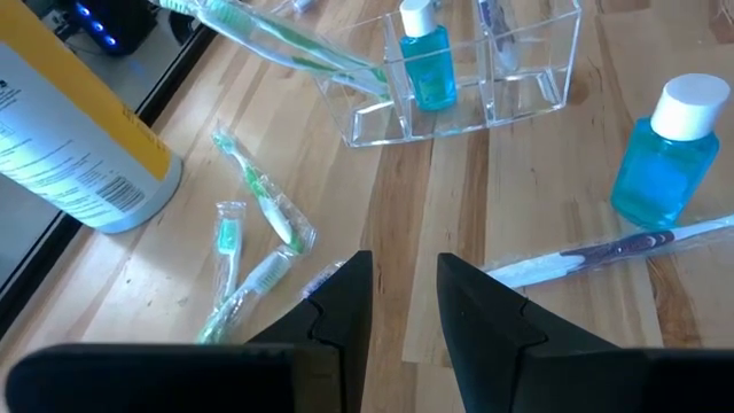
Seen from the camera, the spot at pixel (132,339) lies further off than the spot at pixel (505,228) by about 4 centimeters.
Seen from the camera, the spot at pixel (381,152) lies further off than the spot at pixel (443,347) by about 11 centimeters.
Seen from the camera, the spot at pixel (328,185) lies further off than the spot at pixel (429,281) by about 8 centimeters.
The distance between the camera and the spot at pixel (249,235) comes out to 34 centimeters.
